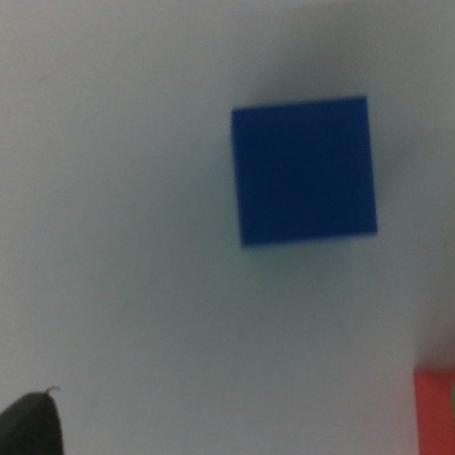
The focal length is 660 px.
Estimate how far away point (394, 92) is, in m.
0.276
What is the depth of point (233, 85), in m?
0.276
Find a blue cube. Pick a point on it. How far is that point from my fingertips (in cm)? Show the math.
Where the fingertips would meet: pixel (270, 425), depth ~ 11.9 cm
Blue cube: pixel (303, 160), depth ~ 23.5 cm
Forward = object depth - fingertip depth = 23.5 - 11.9 = 11.6 cm
Right of the fingertips ~ 1.5 cm
Down from the fingertips ~ -6.7 cm
Straight-line distance = sqrt(forward**2 + right**2 + down**2) = sqrt(11.6**2 + 1.5**2 + (-6.7)**2) = 13.5 cm
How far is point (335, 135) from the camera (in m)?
0.235
